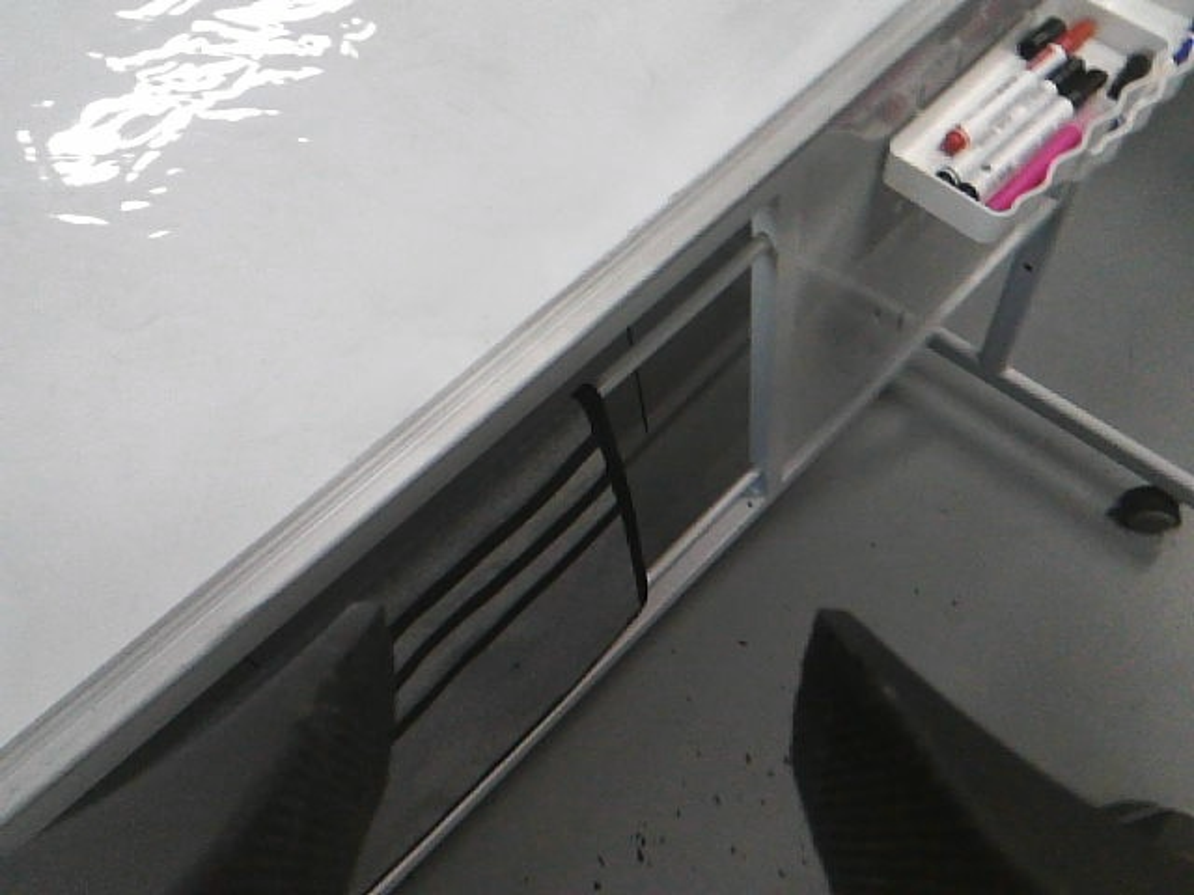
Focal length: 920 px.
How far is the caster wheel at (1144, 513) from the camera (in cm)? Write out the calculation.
Actual span ≈ 6.2 cm
Edges: (1144, 485), (1144, 534)
Span in the image = 534 − 485 = 49 px
Depth = focal length × actual span / span in the image = 920 × 6.2 / 49 = 116.4 cm
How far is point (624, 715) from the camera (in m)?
1.130
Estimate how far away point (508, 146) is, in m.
0.334
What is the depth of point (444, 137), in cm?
32.1
